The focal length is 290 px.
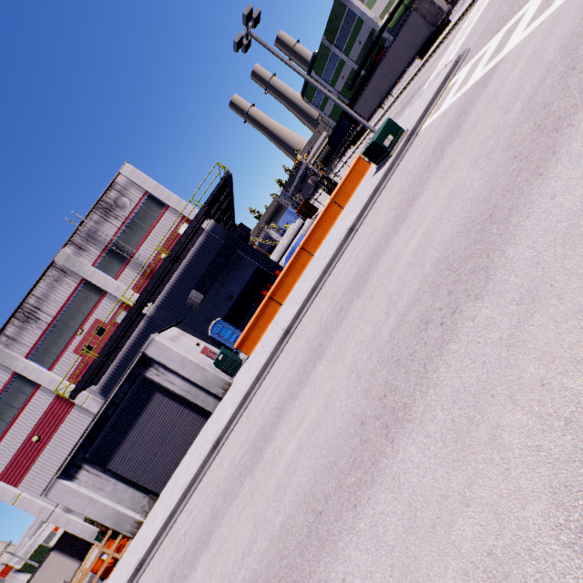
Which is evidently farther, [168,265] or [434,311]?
[168,265]

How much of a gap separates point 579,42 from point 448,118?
4672mm

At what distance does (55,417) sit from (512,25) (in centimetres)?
3253

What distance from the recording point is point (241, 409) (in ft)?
36.8

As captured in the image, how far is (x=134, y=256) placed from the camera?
22406mm

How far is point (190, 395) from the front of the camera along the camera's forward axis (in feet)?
50.5

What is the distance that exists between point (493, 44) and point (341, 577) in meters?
15.1

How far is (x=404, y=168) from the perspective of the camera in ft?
35.7

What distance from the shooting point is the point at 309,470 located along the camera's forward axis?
15.8 ft

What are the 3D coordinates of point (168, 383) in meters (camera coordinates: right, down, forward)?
(-6.43, 4.82, 15.20)

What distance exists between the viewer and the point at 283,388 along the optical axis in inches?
333

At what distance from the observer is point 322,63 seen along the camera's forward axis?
56344 millimetres

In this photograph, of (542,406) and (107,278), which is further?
(107,278)

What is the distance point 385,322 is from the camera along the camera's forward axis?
214 inches

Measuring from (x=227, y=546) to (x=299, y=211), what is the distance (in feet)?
105

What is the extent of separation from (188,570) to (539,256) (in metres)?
9.42

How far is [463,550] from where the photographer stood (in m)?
2.28

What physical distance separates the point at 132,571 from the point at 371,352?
41.9 feet

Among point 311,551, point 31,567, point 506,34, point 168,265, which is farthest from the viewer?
point 31,567

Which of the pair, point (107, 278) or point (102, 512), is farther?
point (107, 278)

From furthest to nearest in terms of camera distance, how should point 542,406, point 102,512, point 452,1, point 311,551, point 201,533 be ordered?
point 452,1, point 102,512, point 201,533, point 311,551, point 542,406

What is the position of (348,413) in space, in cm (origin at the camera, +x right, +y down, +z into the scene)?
(93, 200, 479)

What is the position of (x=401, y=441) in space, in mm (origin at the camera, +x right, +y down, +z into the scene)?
(1303, 1779, 3461)
